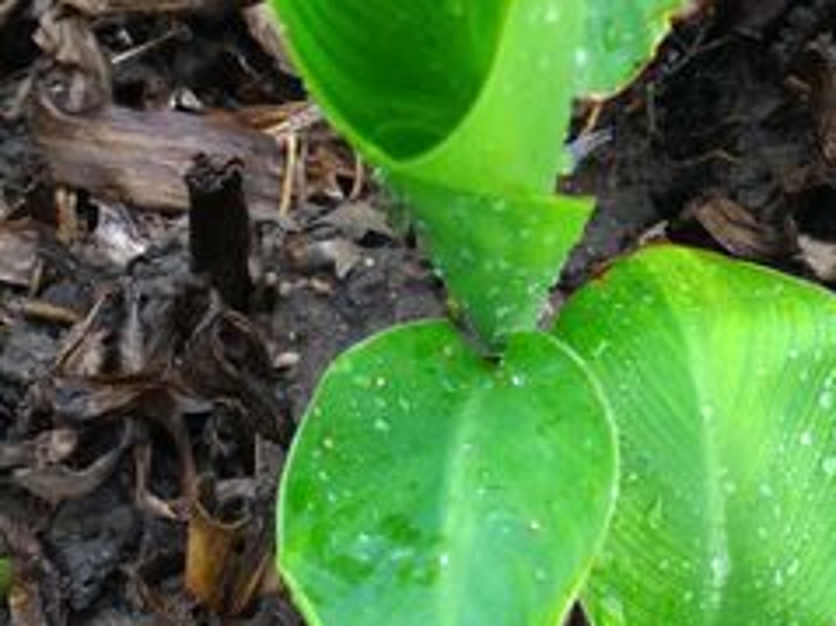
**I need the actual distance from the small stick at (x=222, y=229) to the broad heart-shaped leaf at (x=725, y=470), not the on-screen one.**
17.3 cm

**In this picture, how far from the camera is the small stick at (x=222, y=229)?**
83.2 cm

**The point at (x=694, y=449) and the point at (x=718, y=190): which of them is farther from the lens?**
The point at (x=718, y=190)

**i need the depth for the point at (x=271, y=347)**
85.8 cm

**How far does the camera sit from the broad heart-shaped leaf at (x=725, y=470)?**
75.3 cm

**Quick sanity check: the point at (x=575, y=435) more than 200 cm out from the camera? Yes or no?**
No

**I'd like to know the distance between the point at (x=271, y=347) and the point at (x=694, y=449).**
16.1 cm

